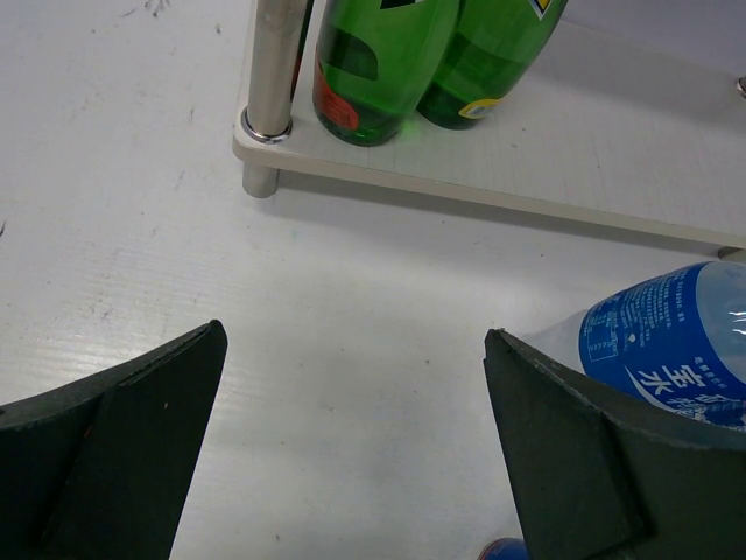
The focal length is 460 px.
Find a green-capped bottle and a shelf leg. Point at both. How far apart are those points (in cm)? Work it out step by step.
Green-capped bottle: pixel (381, 47), depth ≈ 22.0 cm
Shelf leg: pixel (260, 180), depth ≈ 30.9 cm
Difference in the image plane ≈ 9.2 cm
Depth difference = 30.9 - 22.0 = 8.9 cm
Total distance = sqrt(difference in the image plane^2 + depth difference^2) = sqrt(9.2^2 + 8.9^2) = 12.8 cm
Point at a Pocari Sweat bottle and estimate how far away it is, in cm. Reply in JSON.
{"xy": [664, 341], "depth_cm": 19.8}
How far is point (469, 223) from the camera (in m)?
0.374
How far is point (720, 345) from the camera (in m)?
0.181
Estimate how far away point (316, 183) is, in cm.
34.6
